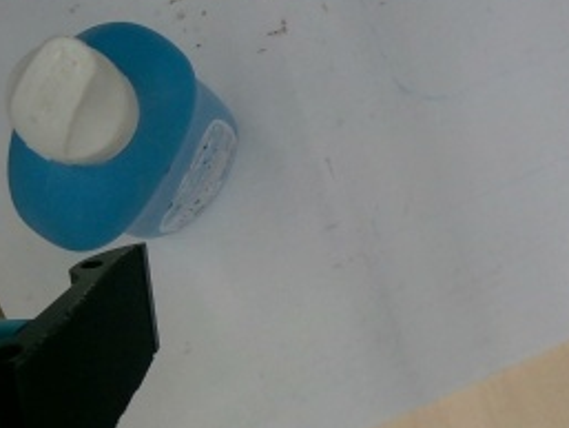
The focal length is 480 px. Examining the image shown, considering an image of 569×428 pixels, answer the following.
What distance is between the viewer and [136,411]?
1.095 feet

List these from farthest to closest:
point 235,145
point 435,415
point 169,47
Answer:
1. point 435,415
2. point 235,145
3. point 169,47

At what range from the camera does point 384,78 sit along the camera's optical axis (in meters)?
0.327

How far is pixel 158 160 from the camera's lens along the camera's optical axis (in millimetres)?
165

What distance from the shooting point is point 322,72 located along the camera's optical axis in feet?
1.073

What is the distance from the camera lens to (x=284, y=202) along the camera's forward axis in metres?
0.329

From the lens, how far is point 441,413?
353mm

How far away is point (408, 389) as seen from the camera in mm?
335

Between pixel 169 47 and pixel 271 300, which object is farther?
pixel 271 300

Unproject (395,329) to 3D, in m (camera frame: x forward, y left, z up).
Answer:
(0.333, -0.079, -0.081)

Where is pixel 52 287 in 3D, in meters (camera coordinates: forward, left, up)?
(0.330, 0.154, -0.049)

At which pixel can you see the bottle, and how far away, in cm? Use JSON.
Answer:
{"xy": [116, 134], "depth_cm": 14.1}

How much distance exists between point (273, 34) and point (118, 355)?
282 mm

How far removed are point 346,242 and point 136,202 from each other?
0.617 ft

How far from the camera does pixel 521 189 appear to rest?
1.082ft

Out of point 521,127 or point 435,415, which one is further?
point 435,415

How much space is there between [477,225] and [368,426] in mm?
164

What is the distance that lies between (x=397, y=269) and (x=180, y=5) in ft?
0.750
